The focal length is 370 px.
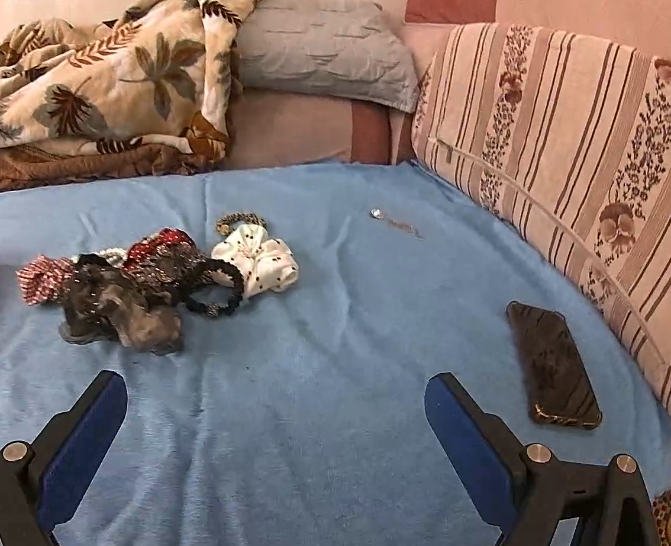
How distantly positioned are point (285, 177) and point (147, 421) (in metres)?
0.49

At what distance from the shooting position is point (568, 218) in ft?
1.31

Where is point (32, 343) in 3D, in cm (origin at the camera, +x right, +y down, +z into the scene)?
(-26.0, 6.4, 23.1)

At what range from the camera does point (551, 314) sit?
0.36 metres

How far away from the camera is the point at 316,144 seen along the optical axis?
0.70m

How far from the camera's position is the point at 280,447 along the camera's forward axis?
21.3cm

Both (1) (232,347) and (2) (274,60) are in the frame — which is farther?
(2) (274,60)

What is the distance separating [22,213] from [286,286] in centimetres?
45.0

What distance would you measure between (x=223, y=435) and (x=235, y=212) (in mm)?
337

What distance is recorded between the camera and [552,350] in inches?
12.26

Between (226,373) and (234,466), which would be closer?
(234,466)

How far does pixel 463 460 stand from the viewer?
86mm

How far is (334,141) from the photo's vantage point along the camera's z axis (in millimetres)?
711

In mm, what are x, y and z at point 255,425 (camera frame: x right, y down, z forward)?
(-51, 102, 223)

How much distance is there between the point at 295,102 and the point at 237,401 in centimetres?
59.1

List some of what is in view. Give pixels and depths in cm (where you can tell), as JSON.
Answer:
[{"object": "striped cushion", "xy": [608, 192]}, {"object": "thin chain", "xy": [395, 222]}, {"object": "phone", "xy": [552, 363], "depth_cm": 29.6}, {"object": "white dotted scrunchie", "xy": [262, 260], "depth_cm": 33.5}, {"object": "grey pillow", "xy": [324, 50], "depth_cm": 60.4}]

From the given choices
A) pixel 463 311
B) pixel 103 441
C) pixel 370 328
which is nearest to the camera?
pixel 103 441

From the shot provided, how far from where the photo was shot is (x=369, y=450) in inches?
8.70
